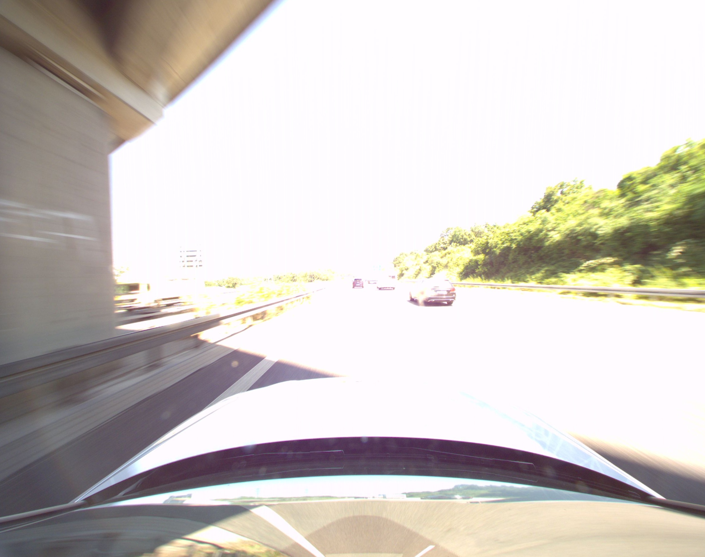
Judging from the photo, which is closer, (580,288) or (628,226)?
(580,288)

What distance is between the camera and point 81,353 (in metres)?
3.16

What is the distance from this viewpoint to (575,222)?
2188 centimetres

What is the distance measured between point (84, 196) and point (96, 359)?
2648 mm

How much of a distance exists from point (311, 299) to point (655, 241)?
2177cm

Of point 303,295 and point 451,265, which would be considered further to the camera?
point 451,265

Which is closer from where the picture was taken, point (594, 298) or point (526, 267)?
point (594, 298)

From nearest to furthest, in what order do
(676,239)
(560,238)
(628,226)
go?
1. (676,239)
2. (628,226)
3. (560,238)

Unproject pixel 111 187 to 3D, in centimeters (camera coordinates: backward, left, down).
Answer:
(-470, 439, -157)

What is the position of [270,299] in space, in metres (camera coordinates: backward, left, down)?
(-10.11, 3.32, 0.83)

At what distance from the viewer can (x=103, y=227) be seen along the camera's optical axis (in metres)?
4.50

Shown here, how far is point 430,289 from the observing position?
43.3ft

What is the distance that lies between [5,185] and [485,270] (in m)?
39.7

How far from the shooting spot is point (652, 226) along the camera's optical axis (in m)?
15.9

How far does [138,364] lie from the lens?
4.85m

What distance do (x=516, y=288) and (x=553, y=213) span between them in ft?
34.8

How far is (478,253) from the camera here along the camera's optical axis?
4154 centimetres

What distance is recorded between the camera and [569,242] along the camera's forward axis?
22.2 m

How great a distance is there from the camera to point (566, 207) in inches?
1079

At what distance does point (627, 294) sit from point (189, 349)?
20.7 m

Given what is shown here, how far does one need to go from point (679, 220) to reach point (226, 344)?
24.4 m

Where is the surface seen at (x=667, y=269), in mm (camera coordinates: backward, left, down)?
(-13750, -16146, -410)

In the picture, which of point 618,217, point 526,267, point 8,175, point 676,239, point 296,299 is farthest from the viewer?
point 526,267
